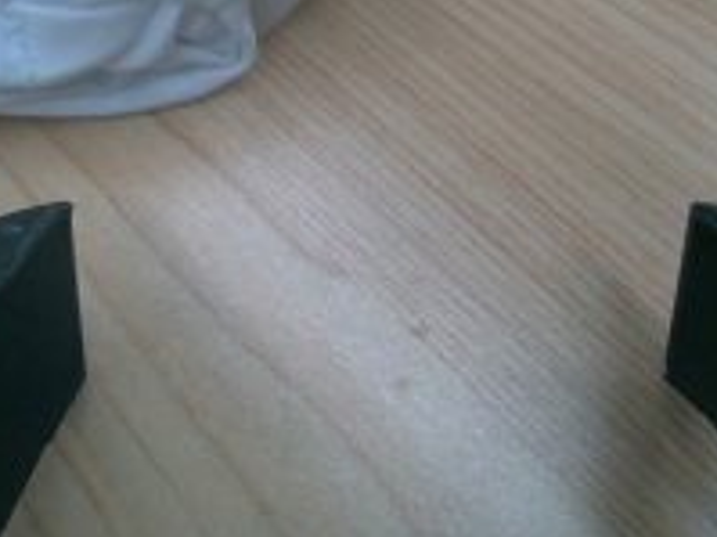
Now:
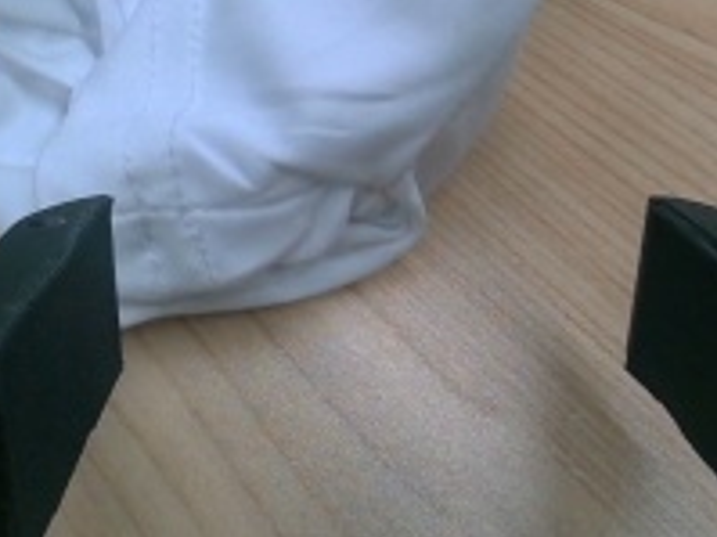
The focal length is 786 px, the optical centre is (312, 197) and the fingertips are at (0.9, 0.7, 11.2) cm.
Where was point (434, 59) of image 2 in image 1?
out of view
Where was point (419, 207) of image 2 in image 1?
[250, 36]
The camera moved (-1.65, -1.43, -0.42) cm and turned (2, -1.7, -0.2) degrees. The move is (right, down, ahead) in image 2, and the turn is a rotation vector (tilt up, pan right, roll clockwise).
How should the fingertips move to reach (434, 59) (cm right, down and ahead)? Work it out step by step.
In image 1: out of view, so can't triangulate
Depth by eye ≈ 8.8 cm
Right of the camera = (x - centre x) × depth / focal length = (434 - 312) × 8.8 / 786 = 1.4 cm
Down from the camera = (y - centre y) × depth / focal length = (59 - 197) × 8.8 / 786 = -1.5 cm
Offset = (right, down, depth) - fingertips = (1.4, -1.5, 8.8) - (0.9, 0.7, 11.2) = (0.5, -2.2, -2.4) cm
Between the fingers? no
